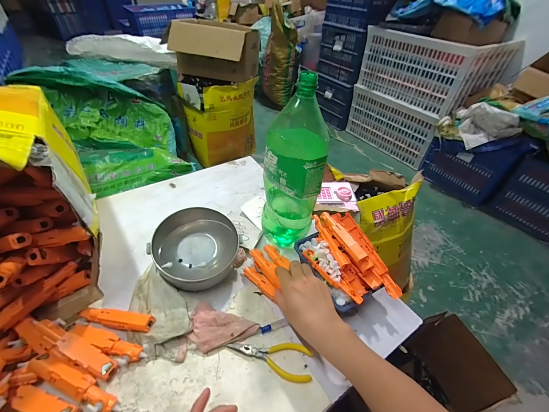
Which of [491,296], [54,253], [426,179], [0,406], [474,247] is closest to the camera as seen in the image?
[0,406]

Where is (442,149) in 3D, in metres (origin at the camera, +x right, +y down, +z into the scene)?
(1.029, -0.345, 1.570)

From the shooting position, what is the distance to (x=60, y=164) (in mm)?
318

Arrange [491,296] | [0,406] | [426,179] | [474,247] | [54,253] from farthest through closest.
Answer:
[426,179] > [474,247] > [491,296] > [54,253] > [0,406]

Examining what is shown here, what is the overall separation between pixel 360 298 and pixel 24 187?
0.520m

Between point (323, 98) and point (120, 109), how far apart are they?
1.716m

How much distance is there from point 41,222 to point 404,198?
66.7 cm

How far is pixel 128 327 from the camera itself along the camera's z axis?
0.378 m

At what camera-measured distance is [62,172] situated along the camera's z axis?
0.316 meters

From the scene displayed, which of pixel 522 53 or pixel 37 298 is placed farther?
pixel 522 53

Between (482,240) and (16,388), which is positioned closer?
(16,388)

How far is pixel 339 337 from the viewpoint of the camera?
1.078ft

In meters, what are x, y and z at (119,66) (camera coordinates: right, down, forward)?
(-0.590, -0.531, 0.973)

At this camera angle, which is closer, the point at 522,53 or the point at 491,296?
the point at 491,296

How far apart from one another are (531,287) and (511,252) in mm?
180

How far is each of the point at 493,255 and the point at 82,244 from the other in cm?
171.6

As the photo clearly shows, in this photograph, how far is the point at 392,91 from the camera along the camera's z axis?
1780 mm

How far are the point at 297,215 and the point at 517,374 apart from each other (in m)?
1.126

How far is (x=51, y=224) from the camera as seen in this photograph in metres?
0.361

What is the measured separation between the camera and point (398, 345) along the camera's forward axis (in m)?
0.410

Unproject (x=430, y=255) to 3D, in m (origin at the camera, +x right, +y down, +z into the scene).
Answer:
(0.817, 0.259, 1.339)

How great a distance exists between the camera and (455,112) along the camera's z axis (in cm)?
147.9

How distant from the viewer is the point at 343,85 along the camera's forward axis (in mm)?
2011
